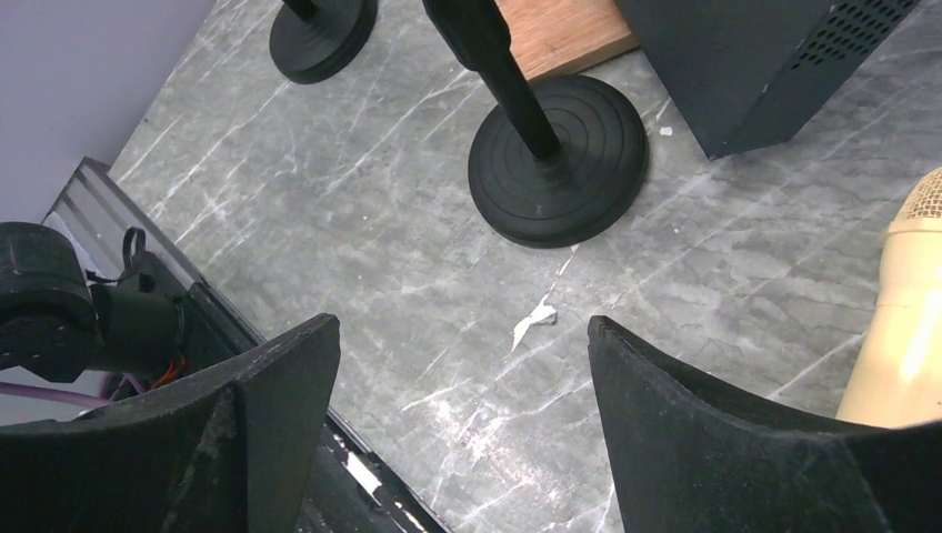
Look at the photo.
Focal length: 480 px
Viewed in portrait after a clockwise quarter-turn, does the clip stand at pixel [322, 28] lie toward the top or bottom? top
Which side should I shove the clip stand at pixel [322, 28] from, right or left, so it slides out of the frame across the more distant side edge? left
